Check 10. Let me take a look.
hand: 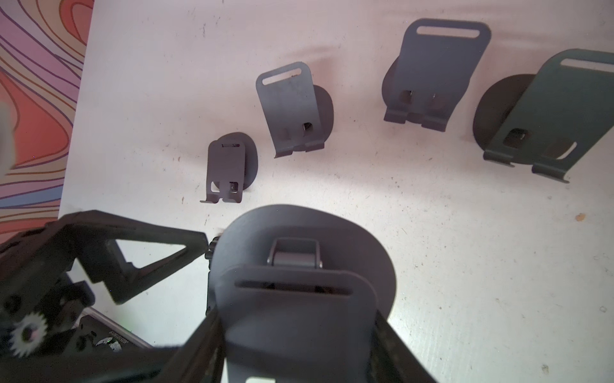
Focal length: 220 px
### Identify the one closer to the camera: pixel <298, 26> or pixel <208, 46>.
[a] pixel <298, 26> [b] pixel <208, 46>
a

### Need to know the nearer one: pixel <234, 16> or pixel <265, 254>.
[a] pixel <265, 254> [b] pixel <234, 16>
a

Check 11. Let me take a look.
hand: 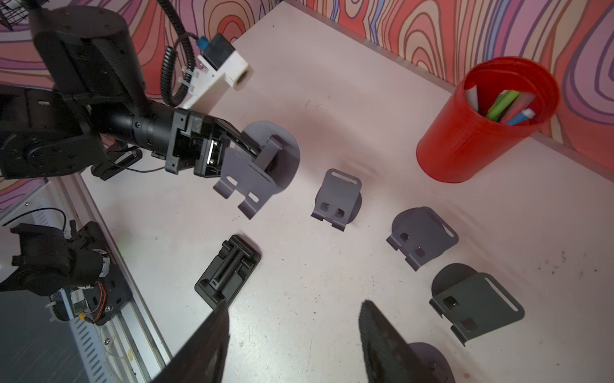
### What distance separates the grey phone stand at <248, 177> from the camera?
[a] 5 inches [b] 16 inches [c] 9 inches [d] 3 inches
c

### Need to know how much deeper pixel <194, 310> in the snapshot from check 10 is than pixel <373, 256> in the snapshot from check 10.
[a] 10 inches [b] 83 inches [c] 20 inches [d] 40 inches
a

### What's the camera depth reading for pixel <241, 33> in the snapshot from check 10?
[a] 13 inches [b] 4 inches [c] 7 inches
a

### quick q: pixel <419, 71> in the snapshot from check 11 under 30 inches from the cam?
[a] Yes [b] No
a

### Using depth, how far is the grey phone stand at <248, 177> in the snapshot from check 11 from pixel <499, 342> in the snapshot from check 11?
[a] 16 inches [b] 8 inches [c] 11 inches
a

